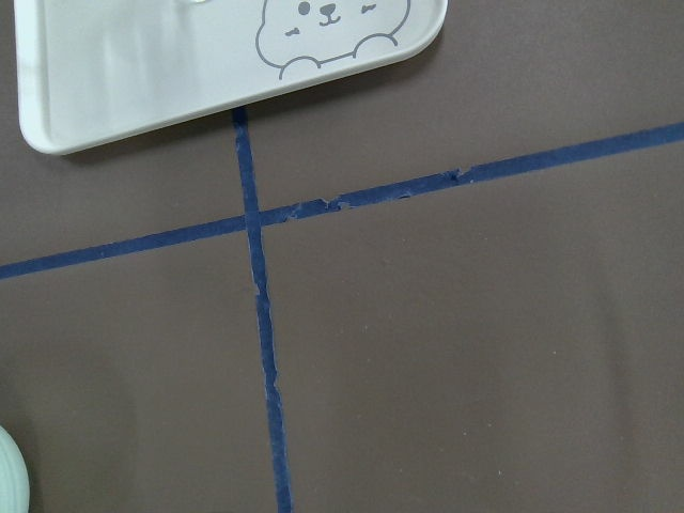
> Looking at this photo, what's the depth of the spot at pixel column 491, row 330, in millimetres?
278 millimetres.
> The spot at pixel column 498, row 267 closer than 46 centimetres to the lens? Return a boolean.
True
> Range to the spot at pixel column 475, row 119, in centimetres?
29.3 centimetres.
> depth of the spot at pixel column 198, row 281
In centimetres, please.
32.6 centimetres.
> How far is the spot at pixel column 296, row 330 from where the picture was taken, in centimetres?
30.5 centimetres.
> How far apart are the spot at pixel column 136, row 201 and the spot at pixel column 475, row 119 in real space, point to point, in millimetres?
232 millimetres.
